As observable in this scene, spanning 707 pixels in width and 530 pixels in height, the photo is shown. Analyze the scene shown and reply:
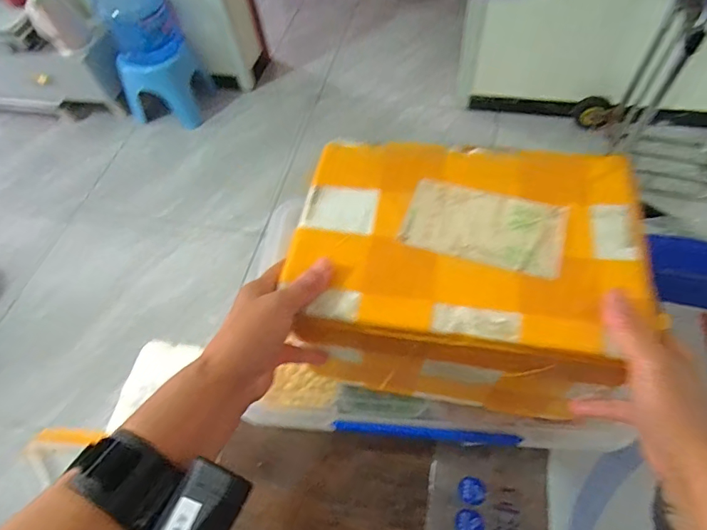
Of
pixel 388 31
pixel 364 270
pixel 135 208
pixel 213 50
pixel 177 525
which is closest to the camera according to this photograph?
pixel 177 525

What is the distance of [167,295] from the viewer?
1.697m

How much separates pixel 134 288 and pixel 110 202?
1.503ft

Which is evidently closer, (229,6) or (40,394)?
(40,394)

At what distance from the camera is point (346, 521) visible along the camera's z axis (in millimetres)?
494

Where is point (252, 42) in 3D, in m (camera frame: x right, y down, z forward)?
(-0.499, -1.104, 2.167)

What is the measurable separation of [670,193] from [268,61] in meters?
1.937

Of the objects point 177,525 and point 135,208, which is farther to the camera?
point 135,208

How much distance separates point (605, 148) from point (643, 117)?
275 millimetres

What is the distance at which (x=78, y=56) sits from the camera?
2008 mm

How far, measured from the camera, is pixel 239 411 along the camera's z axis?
0.302 metres

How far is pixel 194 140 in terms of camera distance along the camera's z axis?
193.1 cm

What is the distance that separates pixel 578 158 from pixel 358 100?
188.8 centimetres

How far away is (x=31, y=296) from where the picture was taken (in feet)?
5.523

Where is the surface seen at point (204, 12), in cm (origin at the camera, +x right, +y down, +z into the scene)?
(-67.7, -114.8, 198.8)

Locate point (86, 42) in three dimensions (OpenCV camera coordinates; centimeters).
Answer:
(-118.4, -98.9, 194.7)

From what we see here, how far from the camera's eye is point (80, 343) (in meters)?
1.614

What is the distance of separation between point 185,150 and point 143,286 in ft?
2.081

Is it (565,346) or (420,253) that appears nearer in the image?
(565,346)

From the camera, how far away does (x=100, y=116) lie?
7.457ft

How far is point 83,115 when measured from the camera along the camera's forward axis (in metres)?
2.271

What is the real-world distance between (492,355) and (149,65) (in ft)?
7.219

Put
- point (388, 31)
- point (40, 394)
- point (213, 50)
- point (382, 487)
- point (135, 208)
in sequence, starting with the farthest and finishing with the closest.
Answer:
1. point (388, 31)
2. point (213, 50)
3. point (135, 208)
4. point (40, 394)
5. point (382, 487)
